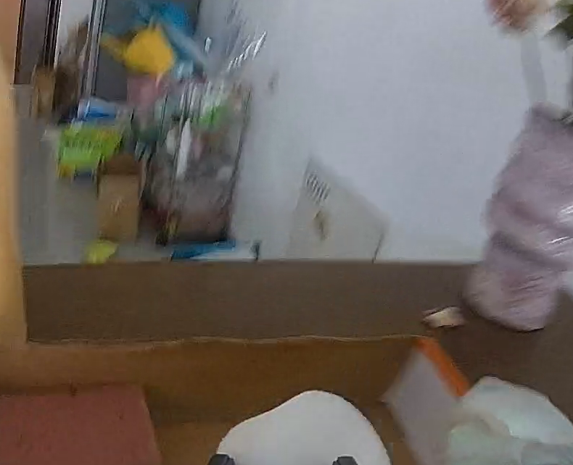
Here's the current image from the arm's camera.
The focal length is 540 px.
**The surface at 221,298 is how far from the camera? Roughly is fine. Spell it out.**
five hundred nine millimetres

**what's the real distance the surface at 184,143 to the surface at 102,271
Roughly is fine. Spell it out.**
one thousand five hundred eighty-seven millimetres

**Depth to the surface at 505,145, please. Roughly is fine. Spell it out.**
nine hundred twenty-eight millimetres

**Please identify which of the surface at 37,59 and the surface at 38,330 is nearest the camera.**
the surface at 38,330

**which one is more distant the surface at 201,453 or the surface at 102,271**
the surface at 102,271

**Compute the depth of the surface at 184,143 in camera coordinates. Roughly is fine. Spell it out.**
two thousand thirty-four millimetres

